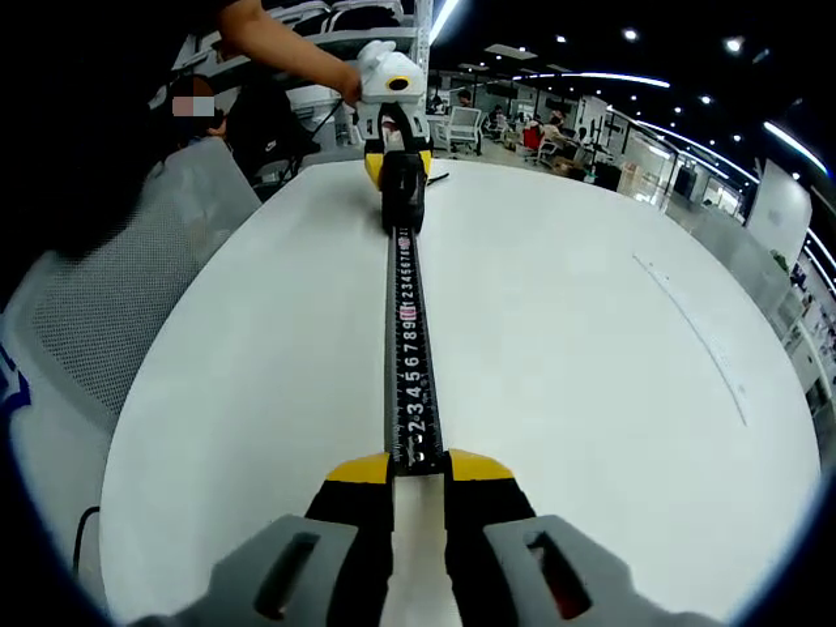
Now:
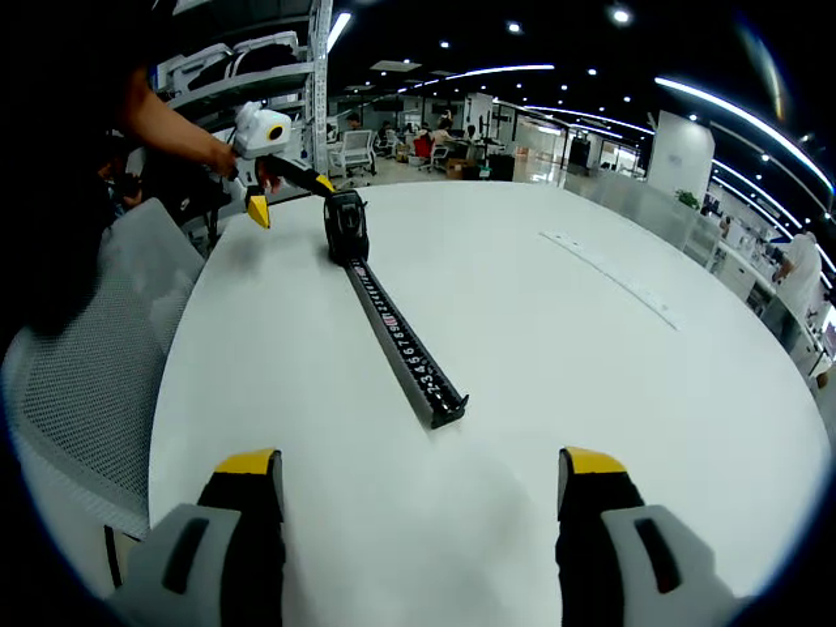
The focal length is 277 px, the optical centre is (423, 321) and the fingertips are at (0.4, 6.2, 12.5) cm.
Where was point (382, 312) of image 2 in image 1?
[403, 300]
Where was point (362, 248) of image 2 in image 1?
[414, 218]
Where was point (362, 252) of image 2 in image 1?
[413, 223]
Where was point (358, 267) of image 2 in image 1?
[404, 238]
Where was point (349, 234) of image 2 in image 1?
[401, 199]
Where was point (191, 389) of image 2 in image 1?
[190, 334]
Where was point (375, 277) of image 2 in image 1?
[417, 254]
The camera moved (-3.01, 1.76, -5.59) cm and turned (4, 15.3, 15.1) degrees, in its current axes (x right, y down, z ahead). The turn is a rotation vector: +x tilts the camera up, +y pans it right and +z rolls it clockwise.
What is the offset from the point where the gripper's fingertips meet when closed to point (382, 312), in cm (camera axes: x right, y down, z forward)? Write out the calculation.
In image 1: (403, 300)
Lens distortion: small
Without the rotation = (403, 300) rotated by (-4, -15.3, -15.1) degrees = (324, 335)
Shift in x = 324 - 382 = -58 px
Pixels from centre = 324 - 423 = -99 px
Depth = (focal length * move right - pixels from centre * move ahead) / shift = (277 * (-3.01) - (-99) * (-5.59)) / (-58) = (-833.77 - 553.41) / (-58) = -1387.18 / (-58) = 23.9 cm
Right of the camera = (x - centre x) * depth / focal length = (382 - 423) * 23.9 / 277 = -3.5 cm
Down from the camera = (y - centre y) * depth / focal length = (312 - 321) * 23.9 / 277 = -0.8 cm
From the fingertips = (right, down, depth) - fingertips = (-3.5, -0.8, 23.9) - (0.4, 6.2, 12.5) = (-3.9, -7.0, 11.4) cm
Would the fingertips close on that exact spot? no
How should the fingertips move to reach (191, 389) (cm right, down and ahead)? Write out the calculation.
In image 1: (190, 334)
Lens distortion: too large to triangulate
Estimated depth ≈ 17.2 cm
Right of the camera ≈ -20.2 cm
Down from the camera ≈ 5.9 cm
From the fingertips = (right, down, depth) - fingertips = (-20.2, 5.9, 17.2) - (0.4, 6.2, 12.5) = (-20.6, -0.3, 4.7) cm
Would the fingertips close on that exact spot? no
